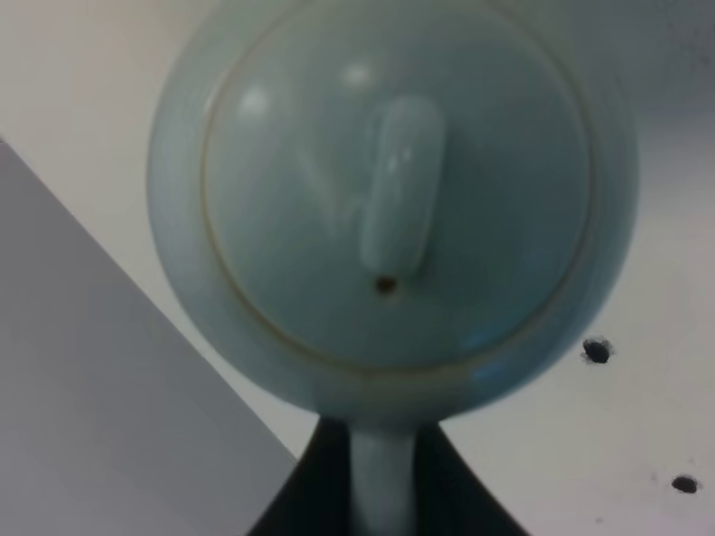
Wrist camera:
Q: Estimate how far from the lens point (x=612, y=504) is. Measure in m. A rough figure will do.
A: 0.27 m
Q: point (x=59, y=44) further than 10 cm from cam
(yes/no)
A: yes
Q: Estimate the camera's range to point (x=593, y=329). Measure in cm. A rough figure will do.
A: 21 cm
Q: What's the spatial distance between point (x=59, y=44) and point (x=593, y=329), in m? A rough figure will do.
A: 0.20 m
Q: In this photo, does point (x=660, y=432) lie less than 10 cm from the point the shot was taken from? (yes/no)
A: no
